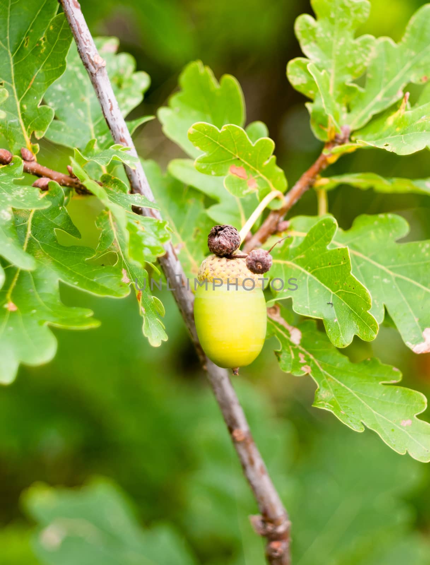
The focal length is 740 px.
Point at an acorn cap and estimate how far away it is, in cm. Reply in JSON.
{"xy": [228, 272], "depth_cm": 17.2}
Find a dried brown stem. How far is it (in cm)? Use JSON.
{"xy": [295, 194], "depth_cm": 20.0}
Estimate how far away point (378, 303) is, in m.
0.191
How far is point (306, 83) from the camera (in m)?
0.200
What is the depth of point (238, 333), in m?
0.169
